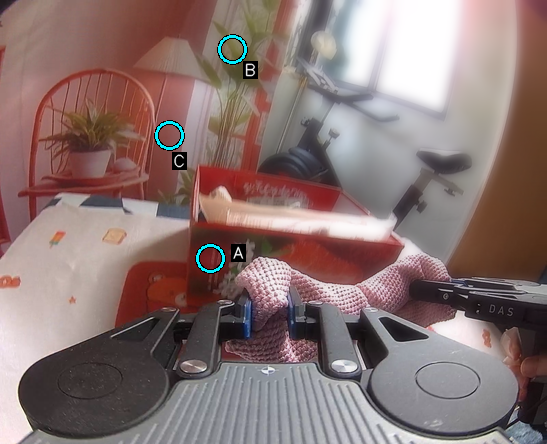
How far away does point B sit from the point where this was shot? 75.0 cm
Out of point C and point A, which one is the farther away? Point C
